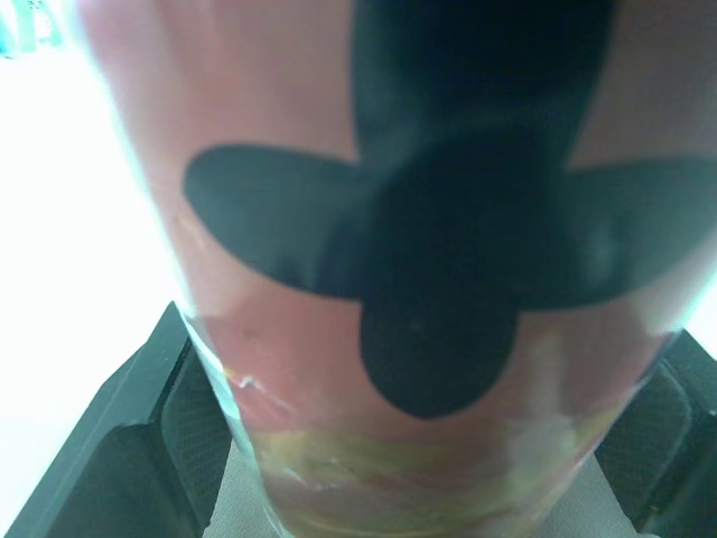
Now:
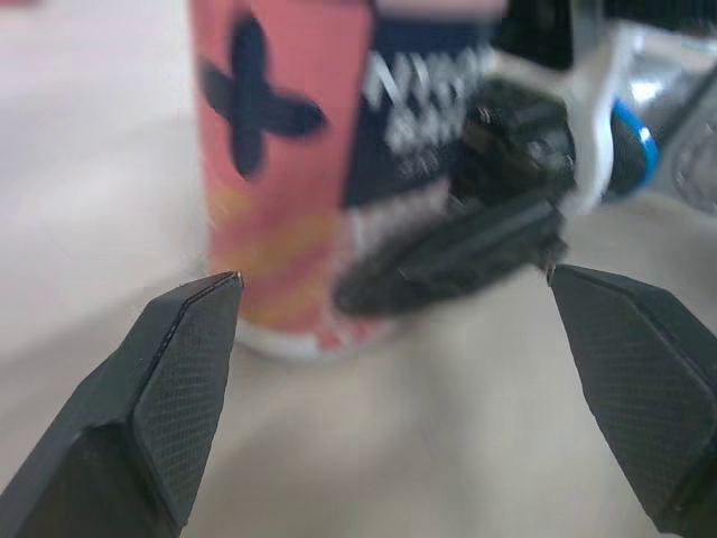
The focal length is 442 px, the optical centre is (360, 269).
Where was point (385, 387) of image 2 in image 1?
out of view
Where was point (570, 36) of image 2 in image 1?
out of view
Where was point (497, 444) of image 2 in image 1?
out of view
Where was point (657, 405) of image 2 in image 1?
on the gripper
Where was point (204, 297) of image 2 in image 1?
on the gripper
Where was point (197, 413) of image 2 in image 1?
on the gripper
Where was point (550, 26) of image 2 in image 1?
out of view
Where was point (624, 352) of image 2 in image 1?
on the gripper
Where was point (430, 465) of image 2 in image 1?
out of view
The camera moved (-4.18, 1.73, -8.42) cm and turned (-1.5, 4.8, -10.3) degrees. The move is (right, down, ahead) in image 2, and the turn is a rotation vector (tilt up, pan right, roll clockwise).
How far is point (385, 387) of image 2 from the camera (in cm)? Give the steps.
Same point in image 1: out of view, so can't triangulate
Depth ≈ 15.0 cm
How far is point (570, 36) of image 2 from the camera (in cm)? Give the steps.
Same point in image 1: out of view, so can't triangulate
Depth ≈ 12.7 cm
